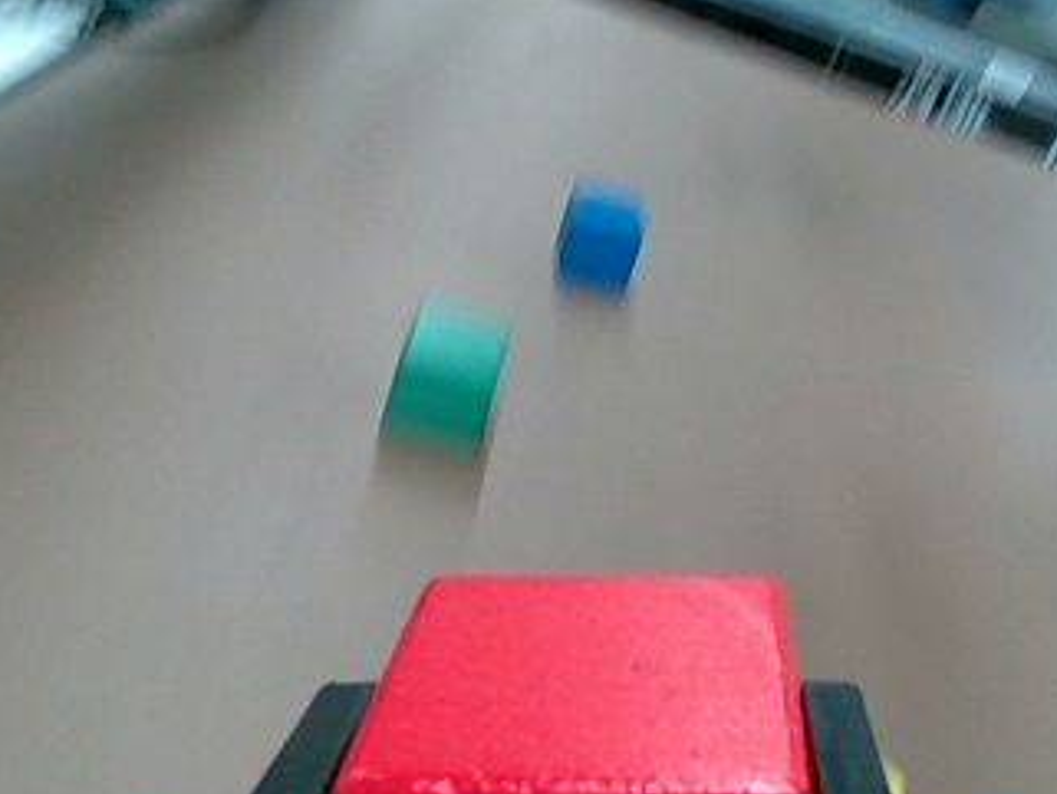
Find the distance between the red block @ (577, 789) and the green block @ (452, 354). roughly 53.7 cm
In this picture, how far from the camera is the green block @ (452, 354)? roughly 64.7 cm
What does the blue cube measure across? roughly 5.2 cm
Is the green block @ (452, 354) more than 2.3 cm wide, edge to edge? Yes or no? yes
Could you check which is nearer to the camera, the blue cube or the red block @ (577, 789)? the red block
